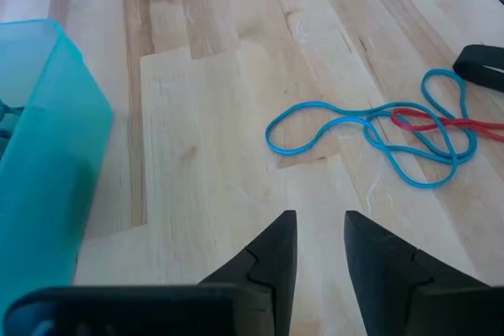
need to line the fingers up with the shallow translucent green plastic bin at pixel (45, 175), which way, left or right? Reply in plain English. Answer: Left for the shallow translucent green plastic bin at pixel (45, 175).
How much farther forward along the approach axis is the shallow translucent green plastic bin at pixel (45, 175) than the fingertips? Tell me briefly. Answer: 5.1 cm from the fingertips.
